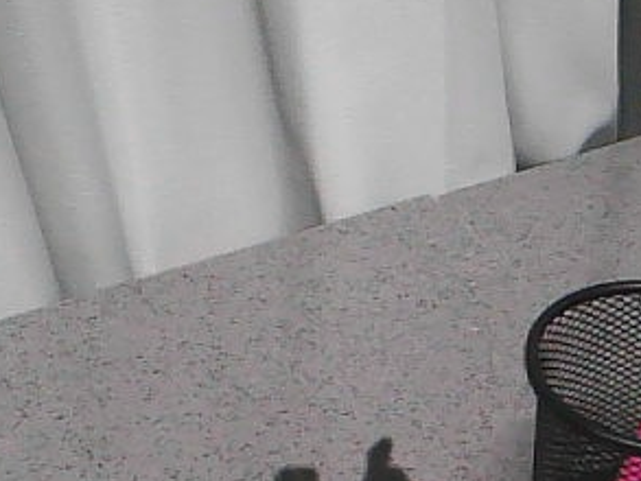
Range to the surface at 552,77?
682mm

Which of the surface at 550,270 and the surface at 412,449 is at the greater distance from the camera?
The surface at 550,270

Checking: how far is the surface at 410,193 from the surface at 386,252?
58mm

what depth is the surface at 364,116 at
601mm

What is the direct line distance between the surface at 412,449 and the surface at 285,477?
369mm

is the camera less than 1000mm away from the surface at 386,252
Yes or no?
Yes

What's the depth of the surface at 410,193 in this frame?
640mm

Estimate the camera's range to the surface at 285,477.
107mm

